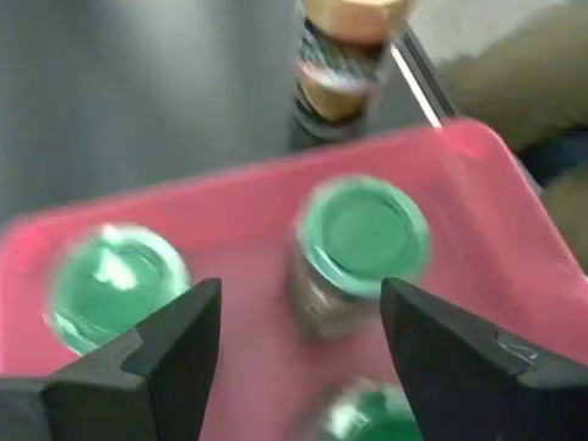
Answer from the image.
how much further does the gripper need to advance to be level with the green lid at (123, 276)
About 2.5 cm.

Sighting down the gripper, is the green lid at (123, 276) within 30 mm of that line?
No.

